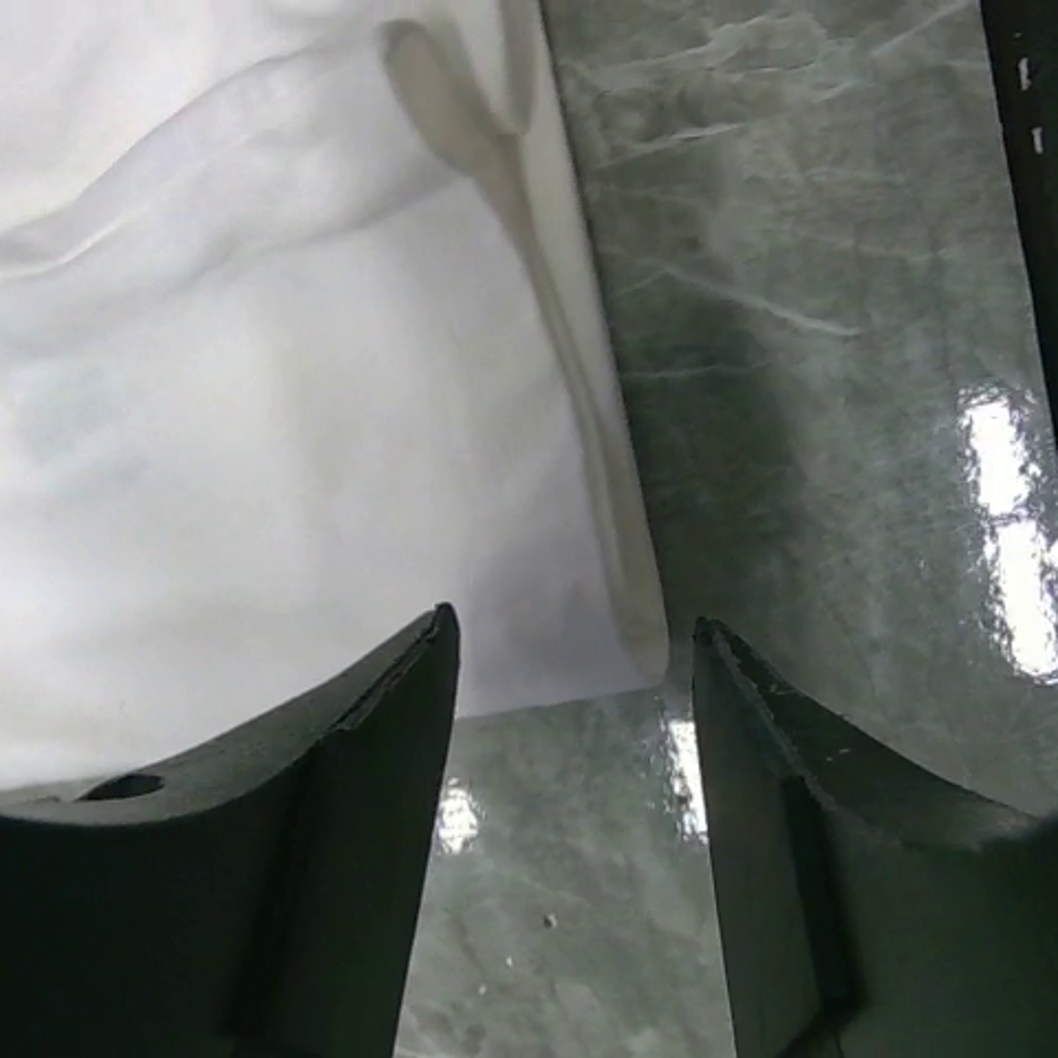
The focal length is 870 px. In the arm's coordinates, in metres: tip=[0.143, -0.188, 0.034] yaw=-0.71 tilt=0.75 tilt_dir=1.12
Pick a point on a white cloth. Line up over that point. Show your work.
White cloth: pixel (245, 406)
Going straight down, the gripper lands at: (609, 601)
Gap right in the image: about -0.080 m
Gap up in the image: about 0.038 m
Image right, in the arm's axes = (cos(yaw), sin(yaw)) = (cos(-0.71), sin(-0.71)) = (0.758, -0.652)
Image up, in the arm's axes = (-sin(yaw), cos(yaw)) = (0.652, 0.758)
Move = gap right * image right + gap up * image up = -0.080 * (0.758, -0.652) + 0.038 * (0.652, 0.758) = (-0.036, 0.081) m
Goal = tip + move = (0.143, -0.188) + (-0.036, 0.081) = (0.107, -0.107) m
Length of the move = sqrt((-0.036)^2 + 0.081^2) = 0.089 m
Lined up already (within 0.02 m)? 0.089 >= 0.02, so no
